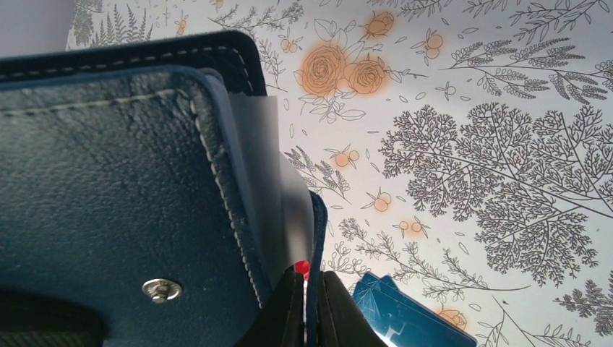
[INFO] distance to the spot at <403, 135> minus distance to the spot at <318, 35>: -3.4cm
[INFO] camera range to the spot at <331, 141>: 25.6cm
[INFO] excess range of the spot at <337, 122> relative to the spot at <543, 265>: 6.8cm
